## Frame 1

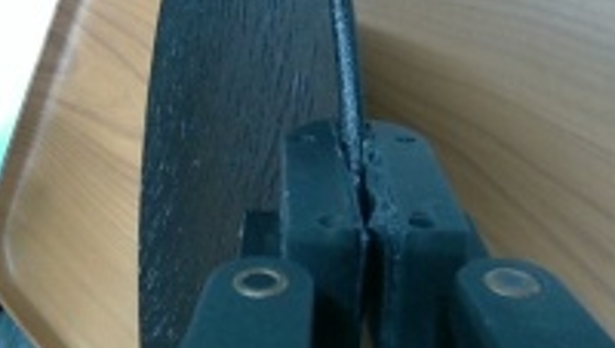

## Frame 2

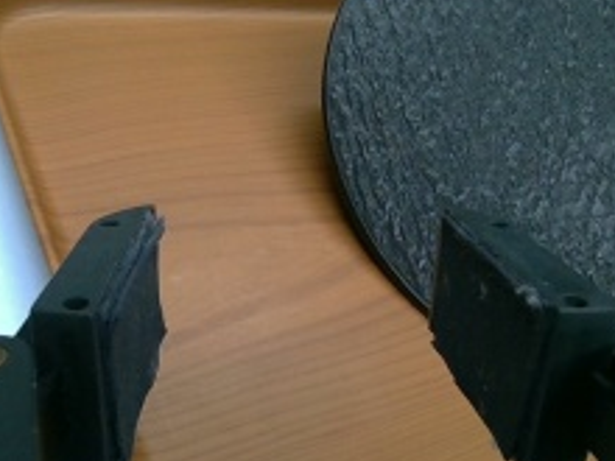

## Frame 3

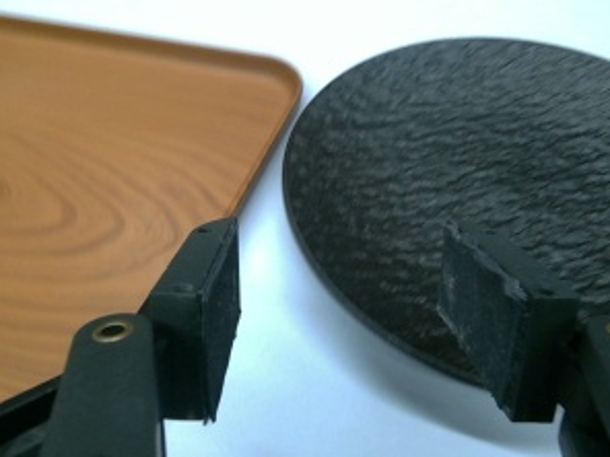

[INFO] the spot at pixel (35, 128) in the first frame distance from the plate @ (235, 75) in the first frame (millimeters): 206
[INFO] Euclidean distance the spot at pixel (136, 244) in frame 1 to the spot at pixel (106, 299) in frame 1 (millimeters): 32
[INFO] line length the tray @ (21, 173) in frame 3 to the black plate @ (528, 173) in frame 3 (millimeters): 264
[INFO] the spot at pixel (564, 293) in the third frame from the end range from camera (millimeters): 72
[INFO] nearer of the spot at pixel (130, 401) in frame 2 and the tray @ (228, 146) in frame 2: spot at pixel (130, 401) in frame 2
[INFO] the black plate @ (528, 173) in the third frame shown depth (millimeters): 215
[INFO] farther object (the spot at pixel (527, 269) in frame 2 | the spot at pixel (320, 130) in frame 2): spot at pixel (320, 130) in frame 2
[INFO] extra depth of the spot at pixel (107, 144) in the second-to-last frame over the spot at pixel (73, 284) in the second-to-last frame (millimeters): 120
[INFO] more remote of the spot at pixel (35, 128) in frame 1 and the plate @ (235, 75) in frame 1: spot at pixel (35, 128) in frame 1
